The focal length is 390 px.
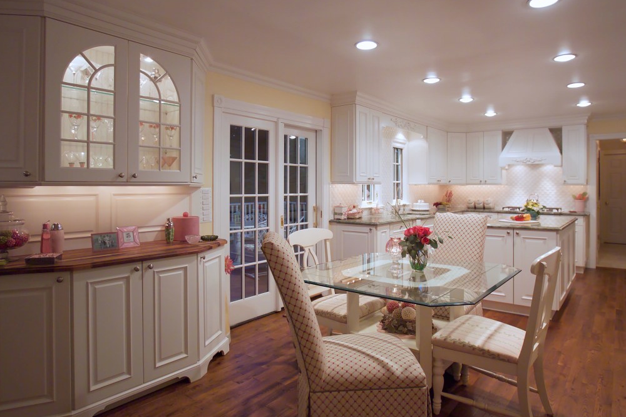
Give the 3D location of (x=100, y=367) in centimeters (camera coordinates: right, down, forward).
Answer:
(-123, 92, 240)

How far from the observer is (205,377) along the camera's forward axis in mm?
2865

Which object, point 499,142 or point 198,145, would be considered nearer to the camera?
point 198,145

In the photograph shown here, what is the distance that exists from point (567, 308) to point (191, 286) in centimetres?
389

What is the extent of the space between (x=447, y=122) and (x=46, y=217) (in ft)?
20.1

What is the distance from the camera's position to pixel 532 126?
6434mm

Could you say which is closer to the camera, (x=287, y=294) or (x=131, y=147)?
(x=287, y=294)

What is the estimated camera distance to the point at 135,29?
2739 mm

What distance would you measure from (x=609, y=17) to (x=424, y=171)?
405 centimetres

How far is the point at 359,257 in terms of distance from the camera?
3.17 metres

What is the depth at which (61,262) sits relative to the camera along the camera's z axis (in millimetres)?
2323

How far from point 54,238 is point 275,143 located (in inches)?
88.2

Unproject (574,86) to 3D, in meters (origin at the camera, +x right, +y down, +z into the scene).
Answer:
(3.02, -1.40, 4.30)

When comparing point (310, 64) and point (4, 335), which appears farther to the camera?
point (310, 64)

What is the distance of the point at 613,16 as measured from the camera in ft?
8.22

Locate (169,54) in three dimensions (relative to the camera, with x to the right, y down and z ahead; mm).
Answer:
(-1024, -1108, 2938)

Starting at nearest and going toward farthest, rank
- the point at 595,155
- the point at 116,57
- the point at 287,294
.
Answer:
the point at 287,294
the point at 116,57
the point at 595,155

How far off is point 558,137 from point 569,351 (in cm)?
446

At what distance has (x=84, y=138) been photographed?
2568 millimetres

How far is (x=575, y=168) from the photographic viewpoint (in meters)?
6.05

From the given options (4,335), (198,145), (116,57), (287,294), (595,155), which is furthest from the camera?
(595,155)

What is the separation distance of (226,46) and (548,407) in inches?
133

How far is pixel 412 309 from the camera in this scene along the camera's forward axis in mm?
2513
